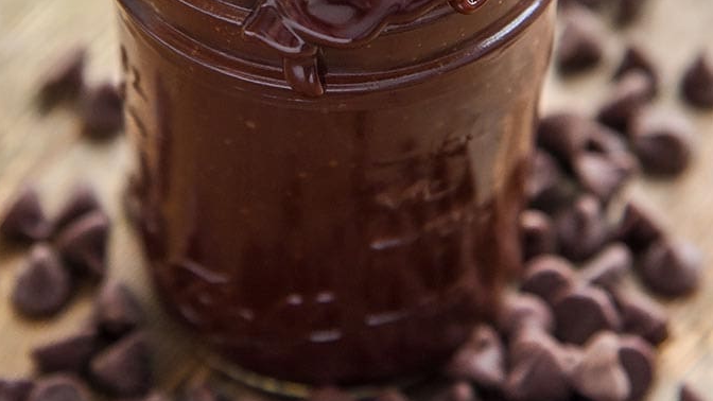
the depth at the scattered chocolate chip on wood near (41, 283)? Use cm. 38.4cm, roughly.
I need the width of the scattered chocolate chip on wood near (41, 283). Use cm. About 1.2cm, judging by the image.
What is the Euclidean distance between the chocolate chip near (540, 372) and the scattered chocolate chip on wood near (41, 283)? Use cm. Estimated: 8.3cm.
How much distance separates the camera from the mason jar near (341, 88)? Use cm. About 32.3cm from the camera.
